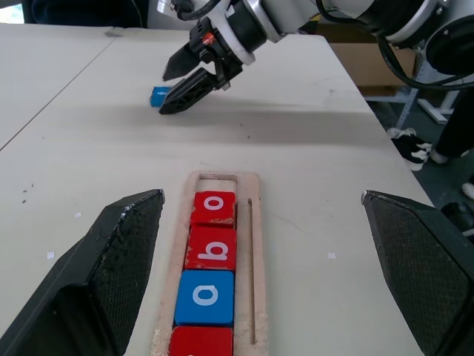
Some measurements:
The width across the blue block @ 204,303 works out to 3.2 centimeters.
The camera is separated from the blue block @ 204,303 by 16.1 centimeters.
